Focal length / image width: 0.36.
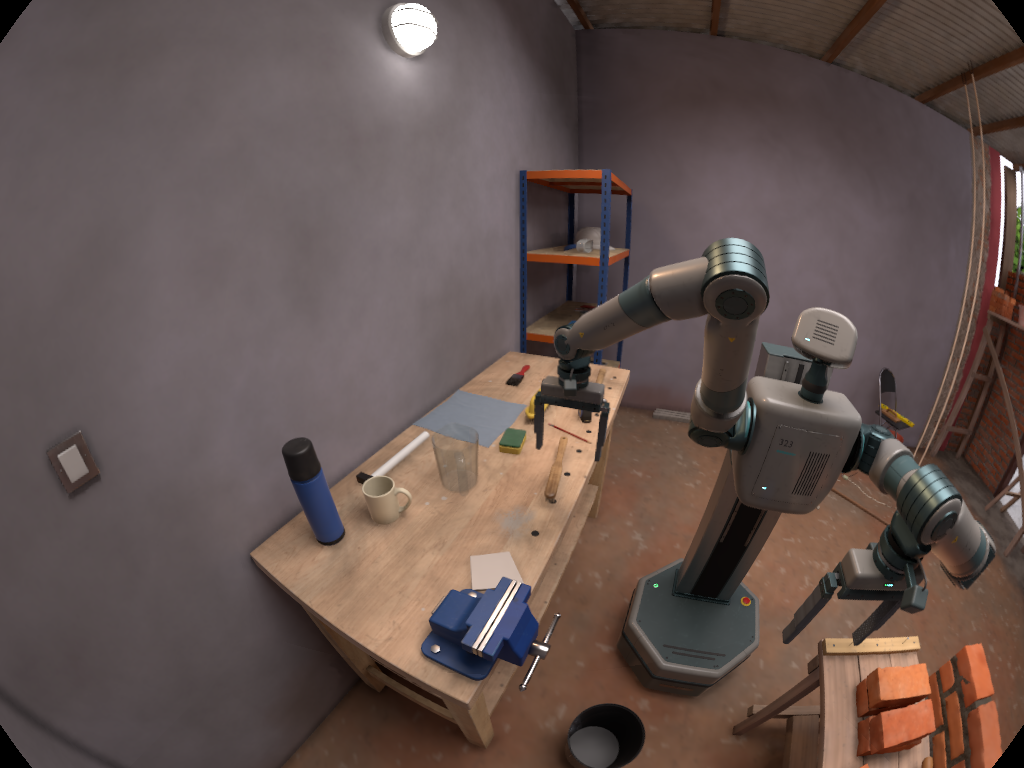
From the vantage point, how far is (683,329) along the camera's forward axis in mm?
2729

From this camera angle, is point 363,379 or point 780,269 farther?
point 780,269

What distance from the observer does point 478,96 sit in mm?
1174

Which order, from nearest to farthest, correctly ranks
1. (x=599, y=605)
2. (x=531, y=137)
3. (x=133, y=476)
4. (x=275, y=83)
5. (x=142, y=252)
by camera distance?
(x=142, y=252) < (x=133, y=476) < (x=275, y=83) < (x=599, y=605) < (x=531, y=137)

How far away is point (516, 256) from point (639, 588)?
1.617 m

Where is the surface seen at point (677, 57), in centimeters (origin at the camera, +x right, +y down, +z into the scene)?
(125.0, -246.7, 182.5)

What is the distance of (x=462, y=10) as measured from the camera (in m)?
0.905

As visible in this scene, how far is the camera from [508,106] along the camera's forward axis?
4.576 ft

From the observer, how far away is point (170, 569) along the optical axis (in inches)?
18.51

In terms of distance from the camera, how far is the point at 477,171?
130.6 cm

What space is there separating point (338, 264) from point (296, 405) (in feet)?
1.198

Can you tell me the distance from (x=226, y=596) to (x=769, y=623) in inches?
81.82

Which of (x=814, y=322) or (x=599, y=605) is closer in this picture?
(x=814, y=322)

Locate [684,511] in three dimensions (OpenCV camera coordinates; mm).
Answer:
(1033, 763, 1966)

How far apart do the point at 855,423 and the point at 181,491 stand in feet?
4.743

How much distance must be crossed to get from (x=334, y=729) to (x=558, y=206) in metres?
2.983

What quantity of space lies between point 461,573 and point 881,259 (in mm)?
3601

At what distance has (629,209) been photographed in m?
2.261

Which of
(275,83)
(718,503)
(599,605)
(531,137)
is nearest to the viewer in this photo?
(275,83)

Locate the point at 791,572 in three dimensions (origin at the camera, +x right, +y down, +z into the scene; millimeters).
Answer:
(1507, 1016, 1414)

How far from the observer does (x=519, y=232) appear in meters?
1.762

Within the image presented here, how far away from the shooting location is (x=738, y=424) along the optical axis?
727 mm

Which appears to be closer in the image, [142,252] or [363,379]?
[142,252]
